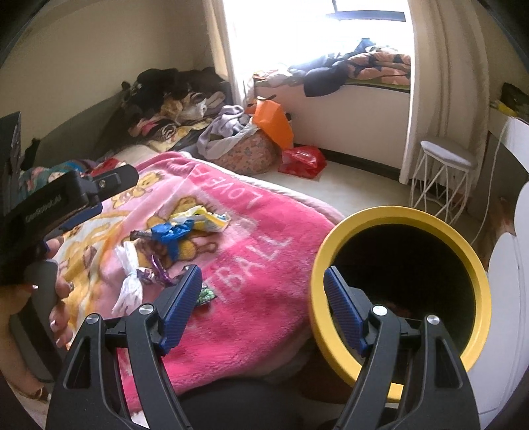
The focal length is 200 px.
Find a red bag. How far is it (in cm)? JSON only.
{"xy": [301, 159], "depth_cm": 145.0}
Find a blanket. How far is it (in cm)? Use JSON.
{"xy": [248, 265], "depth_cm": 28.4}
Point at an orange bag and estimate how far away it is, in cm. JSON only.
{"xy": [273, 122], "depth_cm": 141.2}
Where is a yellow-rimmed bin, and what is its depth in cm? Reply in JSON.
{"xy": [400, 218], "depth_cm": 26.3}
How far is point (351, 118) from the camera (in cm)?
124.2
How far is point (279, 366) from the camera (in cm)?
22.9
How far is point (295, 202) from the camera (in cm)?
38.2
